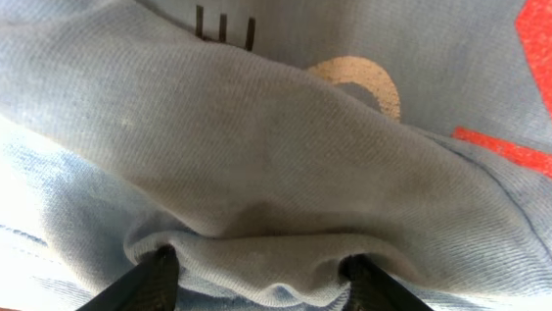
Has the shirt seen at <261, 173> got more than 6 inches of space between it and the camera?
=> No.
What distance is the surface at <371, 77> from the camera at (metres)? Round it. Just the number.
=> 0.09
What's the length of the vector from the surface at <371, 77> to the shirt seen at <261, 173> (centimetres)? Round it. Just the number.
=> 4
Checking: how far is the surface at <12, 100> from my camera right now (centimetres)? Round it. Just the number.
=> 8
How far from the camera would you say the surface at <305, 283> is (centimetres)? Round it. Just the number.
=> 9
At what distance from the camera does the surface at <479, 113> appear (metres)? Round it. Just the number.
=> 0.09
